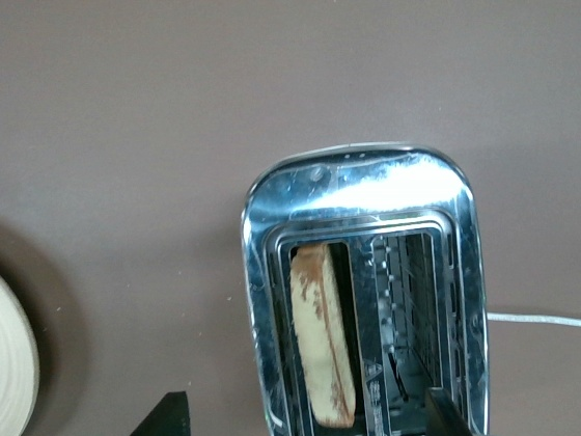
Query: Exercise: find the lateral displacement from the fingertips to the toast @ (324, 333).
Result: Right 0.2 inches
Query: How much more forward travel do the fingers need to be level with the toast @ (324, 333)?
Result: 2.0 inches
